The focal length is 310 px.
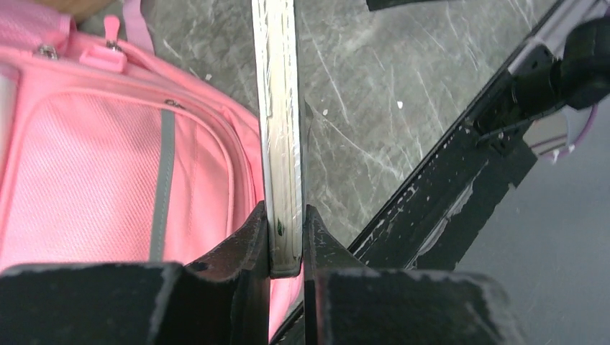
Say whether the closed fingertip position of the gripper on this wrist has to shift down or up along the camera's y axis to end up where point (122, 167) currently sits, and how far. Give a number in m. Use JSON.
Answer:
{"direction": "up", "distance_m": 0.023}

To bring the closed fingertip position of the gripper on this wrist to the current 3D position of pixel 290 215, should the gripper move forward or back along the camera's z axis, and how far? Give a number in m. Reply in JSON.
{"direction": "back", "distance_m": 0.034}

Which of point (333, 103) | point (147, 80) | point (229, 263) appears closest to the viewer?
point (229, 263)

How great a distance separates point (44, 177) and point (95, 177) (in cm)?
3.0

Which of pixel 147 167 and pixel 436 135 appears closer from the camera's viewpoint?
pixel 147 167

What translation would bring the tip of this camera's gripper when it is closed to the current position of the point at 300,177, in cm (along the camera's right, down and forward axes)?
(0.5, -1.6, -3.7)

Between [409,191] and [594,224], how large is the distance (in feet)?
1.040

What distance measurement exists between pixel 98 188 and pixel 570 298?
1.951 feet

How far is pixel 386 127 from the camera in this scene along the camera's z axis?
40.3cm

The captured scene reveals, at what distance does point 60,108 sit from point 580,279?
2.127 feet

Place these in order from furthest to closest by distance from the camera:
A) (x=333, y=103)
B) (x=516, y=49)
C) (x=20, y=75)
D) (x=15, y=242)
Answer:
(x=516, y=49) → (x=333, y=103) → (x=20, y=75) → (x=15, y=242)

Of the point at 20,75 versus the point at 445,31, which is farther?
the point at 445,31

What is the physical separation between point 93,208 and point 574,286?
0.598 metres

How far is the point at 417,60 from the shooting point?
0.430 m

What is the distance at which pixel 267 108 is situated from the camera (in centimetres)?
10.8

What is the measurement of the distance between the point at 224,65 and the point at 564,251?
536mm

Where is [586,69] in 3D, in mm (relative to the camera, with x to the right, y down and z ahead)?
(316, -118, 344)

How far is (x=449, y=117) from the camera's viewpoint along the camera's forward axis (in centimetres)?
43.1

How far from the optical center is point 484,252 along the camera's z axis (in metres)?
0.413

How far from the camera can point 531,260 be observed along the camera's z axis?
43.1 centimetres

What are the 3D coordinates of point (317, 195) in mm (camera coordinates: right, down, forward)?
(16, 25, 368)

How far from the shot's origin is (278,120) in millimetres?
109

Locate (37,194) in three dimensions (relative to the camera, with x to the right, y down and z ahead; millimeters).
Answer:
(-174, 13, 200)

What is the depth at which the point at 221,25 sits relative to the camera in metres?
0.365

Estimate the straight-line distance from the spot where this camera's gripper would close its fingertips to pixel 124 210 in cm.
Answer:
13.0

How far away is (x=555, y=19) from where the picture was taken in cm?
51.1

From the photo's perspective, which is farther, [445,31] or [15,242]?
[445,31]
